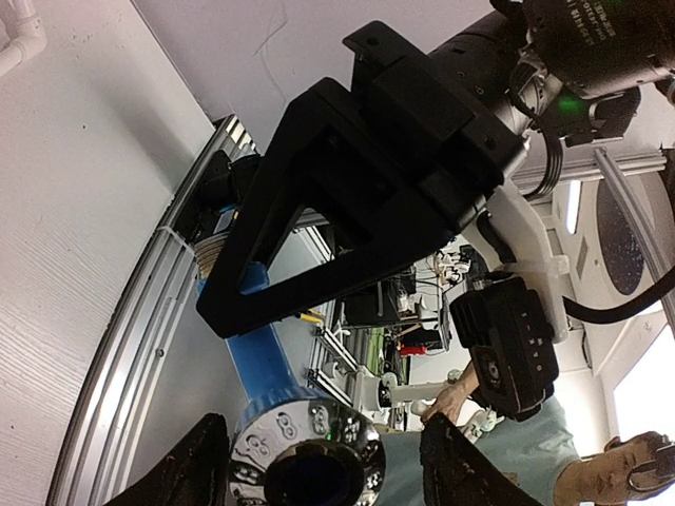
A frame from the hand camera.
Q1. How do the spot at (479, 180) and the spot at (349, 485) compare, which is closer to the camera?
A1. the spot at (349, 485)

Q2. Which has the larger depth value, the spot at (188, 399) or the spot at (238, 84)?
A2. the spot at (238, 84)

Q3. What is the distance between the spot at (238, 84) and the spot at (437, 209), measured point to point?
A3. 62.2 cm

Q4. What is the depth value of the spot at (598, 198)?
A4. 286.6 cm

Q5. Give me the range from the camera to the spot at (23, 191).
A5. 30.2 cm

